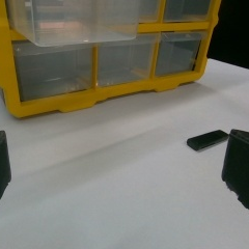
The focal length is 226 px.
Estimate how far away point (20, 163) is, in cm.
24.3
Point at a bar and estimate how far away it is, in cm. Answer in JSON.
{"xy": [209, 140], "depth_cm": 28.4}
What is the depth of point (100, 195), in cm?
21.1
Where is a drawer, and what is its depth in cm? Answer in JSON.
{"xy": [75, 21], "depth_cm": 20.9}
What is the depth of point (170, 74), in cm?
43.9
